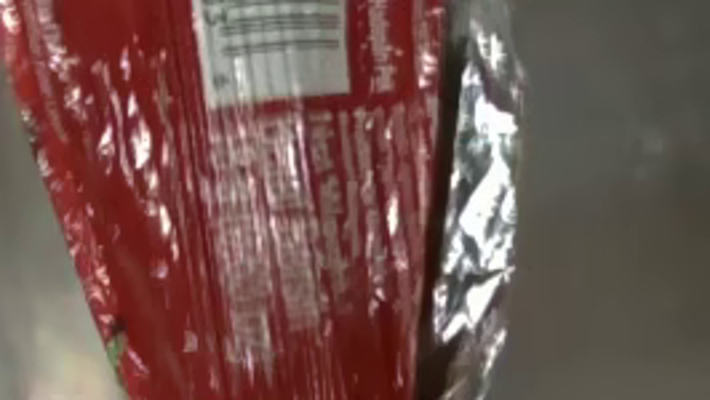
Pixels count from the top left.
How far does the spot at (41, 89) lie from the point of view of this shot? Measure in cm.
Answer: Looks like 8.5 cm.
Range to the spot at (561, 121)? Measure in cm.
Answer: Approximately 23.1 cm.
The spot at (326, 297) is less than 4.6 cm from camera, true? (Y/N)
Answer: N.
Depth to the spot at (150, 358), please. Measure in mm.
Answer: Around 86 mm.
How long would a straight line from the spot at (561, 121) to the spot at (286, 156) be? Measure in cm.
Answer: About 16.0 cm, straight-line.
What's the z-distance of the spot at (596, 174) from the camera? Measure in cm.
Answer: About 23.0 cm from the camera.
